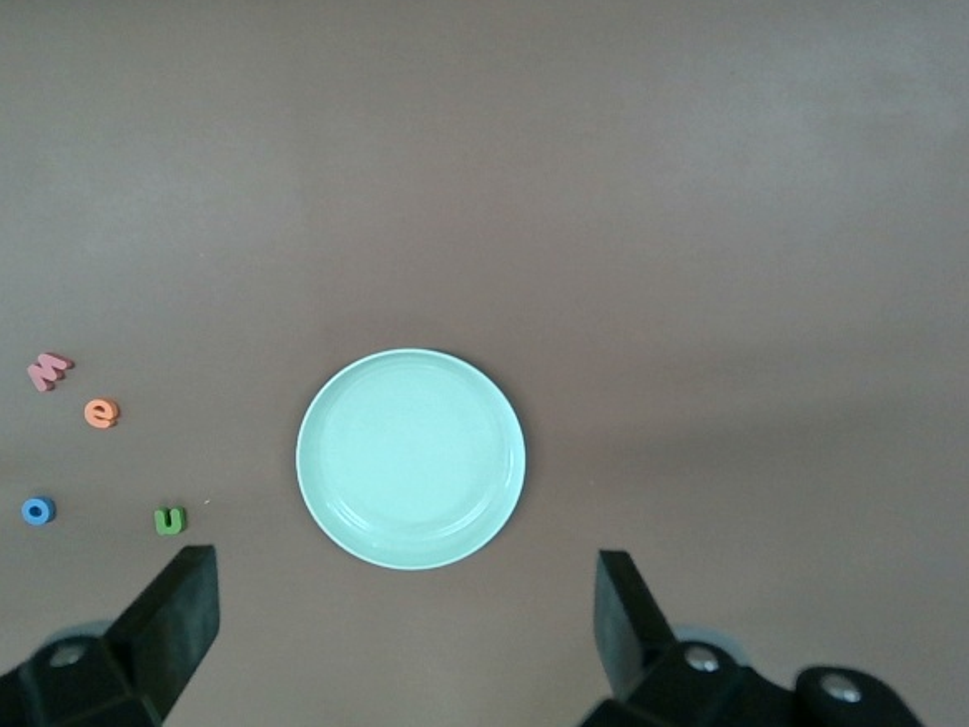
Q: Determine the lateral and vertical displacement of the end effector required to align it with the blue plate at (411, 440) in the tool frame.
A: 24 mm left, 85 mm down
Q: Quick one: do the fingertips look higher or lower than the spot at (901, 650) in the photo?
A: higher
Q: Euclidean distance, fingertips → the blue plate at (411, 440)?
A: approx. 411 mm
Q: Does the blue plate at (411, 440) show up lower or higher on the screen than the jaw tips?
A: higher
